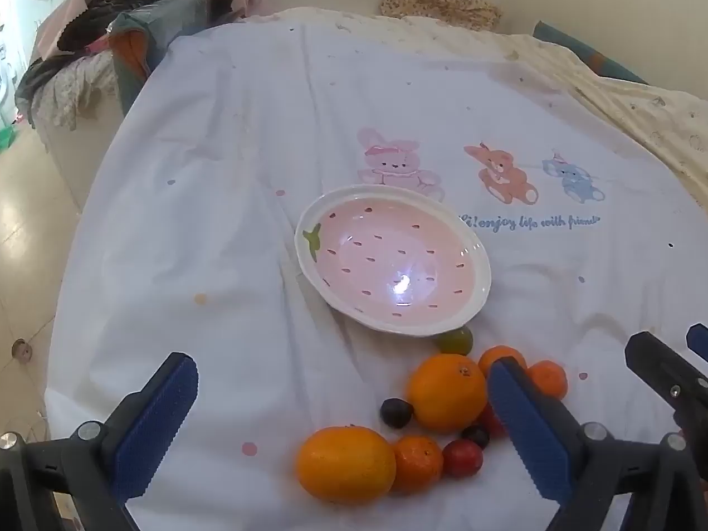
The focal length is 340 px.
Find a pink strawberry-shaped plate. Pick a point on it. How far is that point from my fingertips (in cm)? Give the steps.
Where the fingertips would meet: at (340, 348), depth ≈ 13.1 cm
Pink strawberry-shaped plate: at (473, 267), depth ≈ 33.9 cm
Forward = object depth - fingertip depth = 33.9 - 13.1 = 20.8 cm
Right of the fingertips ≈ 13.7 cm
Down from the fingertips ≈ -2.6 cm
Distance = sqrt(forward^2 + right^2 + down^2) = sqrt(20.8^2 + 13.7^2 + (-2.6)^2) = 25.0 cm
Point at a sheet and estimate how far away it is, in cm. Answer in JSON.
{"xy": [228, 181], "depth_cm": 37.3}
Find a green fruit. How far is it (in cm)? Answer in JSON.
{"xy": [455, 340], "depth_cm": 28.1}
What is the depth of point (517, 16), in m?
1.338
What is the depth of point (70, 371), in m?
0.216
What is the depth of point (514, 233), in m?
0.390
